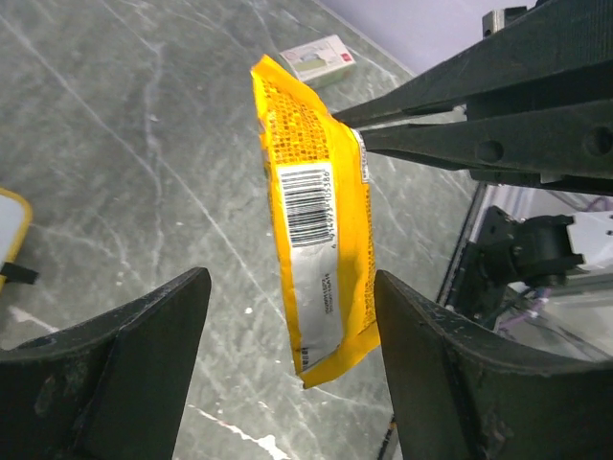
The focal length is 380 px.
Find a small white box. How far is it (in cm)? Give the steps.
Pixel: (322, 61)
Endpoints: (311, 42), (325, 83)
Apparent size = √((325 − 311)² + (83 − 42)²) = 43 px
Real size ≈ 6.0 cm
Distance = focal length × real size ÷ apparent size = 380 × 6.0 ÷ 43 = 53.0 cm
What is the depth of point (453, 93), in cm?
13.2
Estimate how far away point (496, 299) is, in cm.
55.7
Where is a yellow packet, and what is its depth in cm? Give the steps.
Pixel: (316, 167)
Endpoints: (304, 85), (345, 371)
Apparent size = √((345 − 304)² + (371 − 85)²) = 289 px
Real size ≈ 11.7 cm
Distance = focal length × real size ÷ apparent size = 380 × 11.7 ÷ 289 = 15.4 cm
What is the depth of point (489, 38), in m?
0.121
